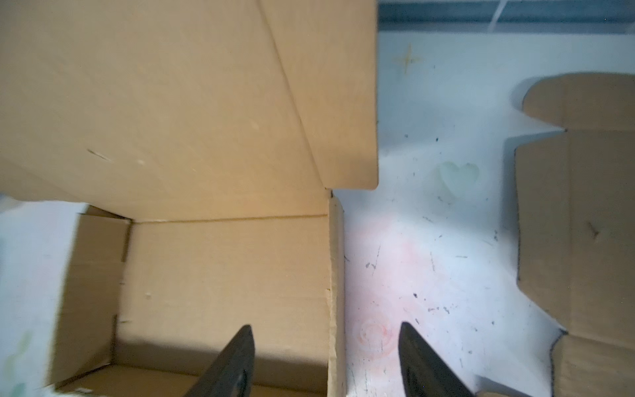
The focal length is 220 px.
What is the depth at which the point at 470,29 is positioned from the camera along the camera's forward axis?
0.257 m

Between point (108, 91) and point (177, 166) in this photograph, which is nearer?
point (108, 91)

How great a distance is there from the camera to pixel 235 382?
0.074 meters

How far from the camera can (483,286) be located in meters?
0.191

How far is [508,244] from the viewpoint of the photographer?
0.193 metres

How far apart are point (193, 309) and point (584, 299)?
0.357 m

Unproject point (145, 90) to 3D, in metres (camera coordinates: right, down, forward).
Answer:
(-0.082, -0.051, 0.103)

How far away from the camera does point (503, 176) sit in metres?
0.205

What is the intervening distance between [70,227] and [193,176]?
299mm

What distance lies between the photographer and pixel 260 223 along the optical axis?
0.820ft

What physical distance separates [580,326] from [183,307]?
36.5cm

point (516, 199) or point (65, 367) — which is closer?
point (516, 199)

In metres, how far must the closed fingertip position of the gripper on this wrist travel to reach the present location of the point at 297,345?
0.144

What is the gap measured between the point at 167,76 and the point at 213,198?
133 millimetres

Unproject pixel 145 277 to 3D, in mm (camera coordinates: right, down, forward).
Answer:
(-216, 79, 272)

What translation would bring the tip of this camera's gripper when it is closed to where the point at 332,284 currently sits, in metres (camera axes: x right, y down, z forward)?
(0.008, 0.003, 0.075)

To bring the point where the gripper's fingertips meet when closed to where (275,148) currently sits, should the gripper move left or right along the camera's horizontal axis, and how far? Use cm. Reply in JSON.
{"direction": "left", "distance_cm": 2.8}

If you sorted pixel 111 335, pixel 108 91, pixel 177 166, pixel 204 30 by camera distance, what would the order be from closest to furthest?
pixel 204 30, pixel 108 91, pixel 177 166, pixel 111 335

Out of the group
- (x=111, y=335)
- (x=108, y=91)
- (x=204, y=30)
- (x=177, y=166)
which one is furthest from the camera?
(x=111, y=335)

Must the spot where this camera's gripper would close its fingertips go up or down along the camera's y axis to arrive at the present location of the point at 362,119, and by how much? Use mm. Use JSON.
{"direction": "up", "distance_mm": 89}

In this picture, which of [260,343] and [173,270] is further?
[173,270]

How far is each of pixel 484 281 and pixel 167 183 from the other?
281 millimetres

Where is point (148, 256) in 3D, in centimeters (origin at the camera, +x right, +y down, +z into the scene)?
(-21.5, 5.7, 27.6)

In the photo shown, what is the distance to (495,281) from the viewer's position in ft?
0.624

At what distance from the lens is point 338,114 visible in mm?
103

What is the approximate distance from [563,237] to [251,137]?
25.2 centimetres

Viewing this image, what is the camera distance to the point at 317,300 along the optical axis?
22.0cm
